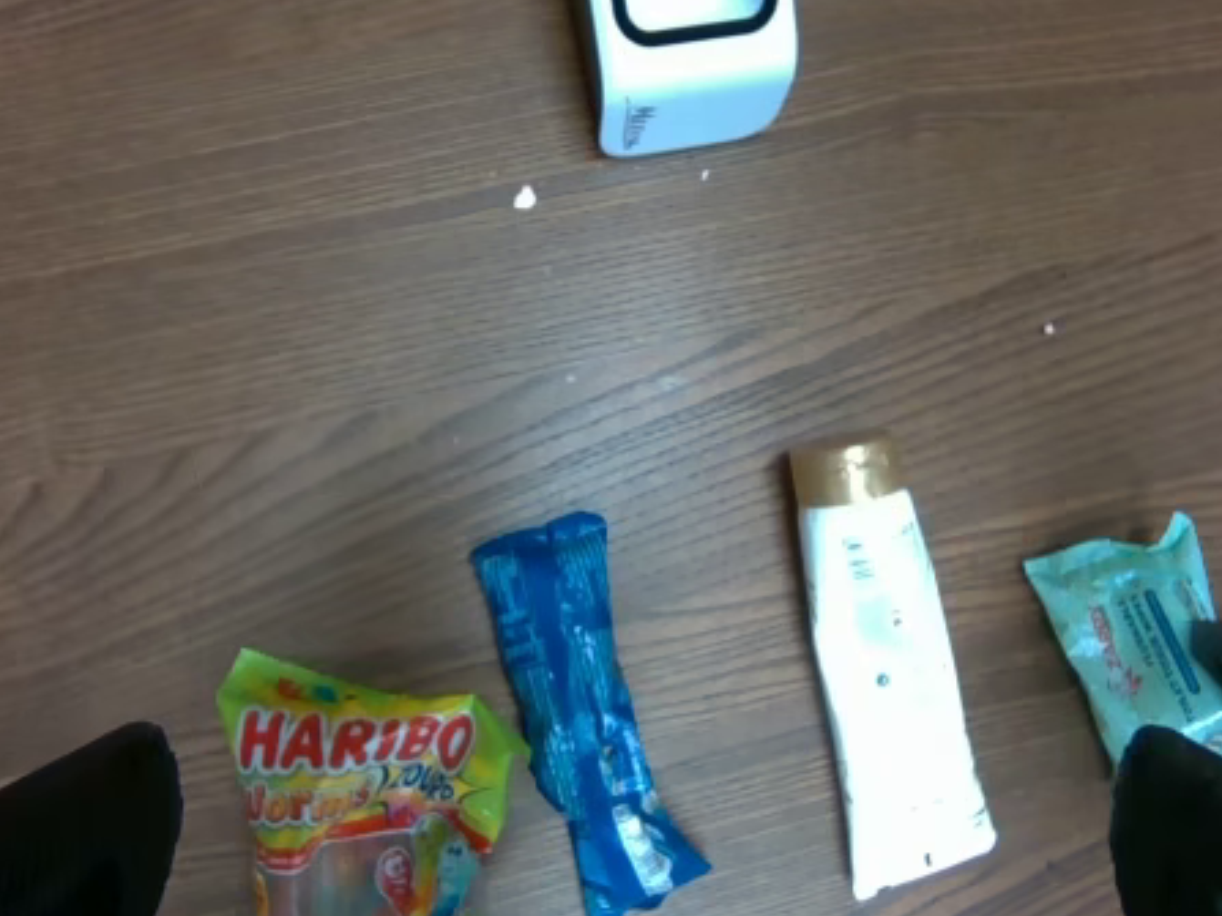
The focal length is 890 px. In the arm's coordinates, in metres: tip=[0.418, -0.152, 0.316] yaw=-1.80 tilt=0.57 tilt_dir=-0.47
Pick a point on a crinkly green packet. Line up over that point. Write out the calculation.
Crinkly green packet: at (1124, 591)
Going straight down, the gripper lands at: (522, 603)
Offset right in the picture ≈ 0.288 m
Offset up in the picture ≈ 0.007 m
Picture right, in the arm's axes = (cos(yaw), sin(yaw)) = (cos(-1.80), sin(-1.80)) = (-0.227, -0.974)
Picture up, in the arm's axes = (-sin(yaw), cos(yaw)) = (0.974, -0.227)
Move = offset right * picture right + offset up * picture up = 0.288 * (-0.227, -0.974) + 0.007 * (0.974, -0.227) = (-0.059, -0.282) m
New position = tip + move = (0.418, -0.152) + (-0.059, -0.282) = (0.359, -0.434) m
Distance to move = sqrt((-0.059)^2 + (-0.282)^2) = 0.288 m
Lined up before moving (within 0.02 m)? 0.288 >= 0.02, so no
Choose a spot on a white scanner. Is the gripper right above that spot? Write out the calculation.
White scanner: at (693, 25)
Going straight down, the gripper lands at: (522, 603)
Offset right in the picture ≈ 0.063 m
Offset up in the picture ≈ 0.245 m
Picture right, in the arm's axes = (cos(yaw), sin(yaw)) = (cos(-1.80), sin(-1.80)) = (-0.227, -0.974)
Picture up, in the arm's axes = (-sin(yaw), cos(yaw)) = (0.974, -0.227)
Move = offset right * picture right + offset up * picture up = 0.063 * (-0.227, -0.974) + 0.245 * (0.974, -0.227) = (0.224, -0.117) m
New position = tip + move = (0.418, -0.152) + (0.224, -0.117) = (0.642, -0.269) m
Distance to move = sqrt(0.224^2 + (-0.117)^2) = 0.253 m
Lined up (within 0.02 m)? 0.253 >= 0.02, so no
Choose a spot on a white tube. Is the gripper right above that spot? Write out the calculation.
White tube: at (881, 638)
Going straight down, the gripper lands at: (522, 603)
Offset right in the picture ≈ 0.160 m
Offset up in the picture ≈ -0.014 m
Picture right, in the arm's axes = (cos(yaw), sin(yaw)) = (cos(-1.80), sin(-1.80)) = (-0.227, -0.974)
Picture up, in the arm's axes = (-sin(yaw), cos(yaw)) = (0.974, -0.227)
Move = offset right * picture right + offset up * picture up = 0.160 * (-0.227, -0.974) + (-0.014) * (0.974, -0.227) = (-0.050, -0.153) m
New position = tip + move = (0.418, -0.152) + (-0.050, -0.153) = (0.368, -0.305) m
Distance to move = sqrt((-0.050)^2 + (-0.153)^2) = 0.161 m
Lined up (within 0.02 m)? 0.161 >= 0.02, so no
